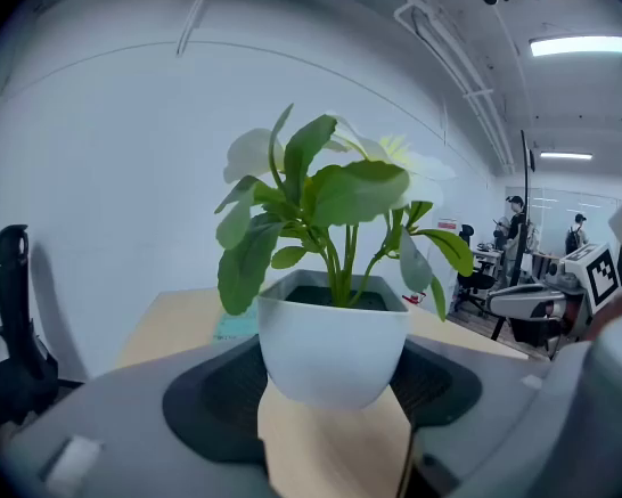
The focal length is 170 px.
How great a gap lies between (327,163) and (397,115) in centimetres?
90.7

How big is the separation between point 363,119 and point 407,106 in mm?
678

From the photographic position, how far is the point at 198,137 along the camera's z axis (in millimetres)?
653

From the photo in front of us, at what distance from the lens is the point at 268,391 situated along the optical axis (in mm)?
261

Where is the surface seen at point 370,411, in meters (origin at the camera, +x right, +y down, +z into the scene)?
(0.096, 0.276, 0.210)

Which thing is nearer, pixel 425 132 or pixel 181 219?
pixel 181 219

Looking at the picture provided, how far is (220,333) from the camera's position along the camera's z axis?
1.259 feet

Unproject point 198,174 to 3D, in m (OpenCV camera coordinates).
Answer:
(-0.514, -0.339, 0.688)

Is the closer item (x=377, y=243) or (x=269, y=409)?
(x=269, y=409)

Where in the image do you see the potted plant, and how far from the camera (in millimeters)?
(335, 342), 58 millimeters

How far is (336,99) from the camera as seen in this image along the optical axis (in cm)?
91.1

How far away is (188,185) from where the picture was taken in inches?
26.64

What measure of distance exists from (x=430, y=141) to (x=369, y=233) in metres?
1.329

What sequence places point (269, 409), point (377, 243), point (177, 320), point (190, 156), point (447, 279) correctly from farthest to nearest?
point (447, 279) → point (377, 243) → point (190, 156) → point (177, 320) → point (269, 409)

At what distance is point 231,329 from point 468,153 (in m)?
3.587

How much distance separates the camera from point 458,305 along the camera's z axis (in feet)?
5.946

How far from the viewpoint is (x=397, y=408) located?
0.209m

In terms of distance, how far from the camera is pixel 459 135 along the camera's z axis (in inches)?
68.62
